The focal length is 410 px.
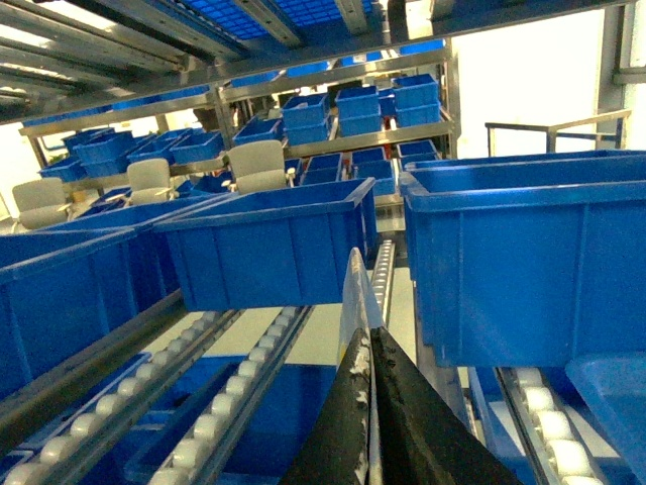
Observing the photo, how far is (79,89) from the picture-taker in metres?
1.035

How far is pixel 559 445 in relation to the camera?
308mm

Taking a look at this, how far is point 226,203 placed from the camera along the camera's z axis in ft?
2.949

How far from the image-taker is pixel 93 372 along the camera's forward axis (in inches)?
22.49

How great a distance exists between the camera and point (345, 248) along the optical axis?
0.645 meters

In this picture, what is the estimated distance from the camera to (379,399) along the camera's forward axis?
0.087m

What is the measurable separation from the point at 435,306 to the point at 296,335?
33.2 cm

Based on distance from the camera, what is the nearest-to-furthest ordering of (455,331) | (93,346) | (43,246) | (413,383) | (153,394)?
(413,383)
(455,331)
(153,394)
(93,346)
(43,246)

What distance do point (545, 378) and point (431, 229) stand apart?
194mm

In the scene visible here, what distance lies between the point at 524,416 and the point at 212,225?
50.7 centimetres

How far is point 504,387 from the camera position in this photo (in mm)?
419

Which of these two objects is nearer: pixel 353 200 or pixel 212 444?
pixel 212 444

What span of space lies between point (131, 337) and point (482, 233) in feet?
1.862

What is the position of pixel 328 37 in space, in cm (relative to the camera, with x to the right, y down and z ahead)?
(-0.5, -46.7, 88.6)

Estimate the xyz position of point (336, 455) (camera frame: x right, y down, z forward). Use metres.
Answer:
(0.001, 0.031, 0.062)

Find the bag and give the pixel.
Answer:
(356, 289)

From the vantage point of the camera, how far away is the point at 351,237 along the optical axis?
0.660m

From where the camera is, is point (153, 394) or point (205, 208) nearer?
point (153, 394)
